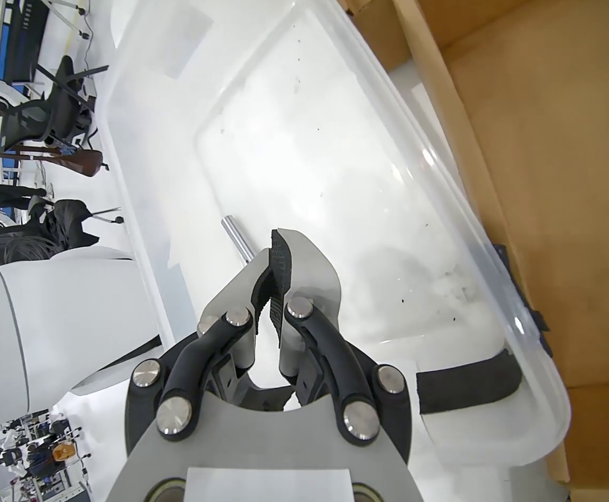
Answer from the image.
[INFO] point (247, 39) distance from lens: 8.7 inches
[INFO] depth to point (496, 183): 5.4 inches
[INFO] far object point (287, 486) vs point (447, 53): Point (447, 53)
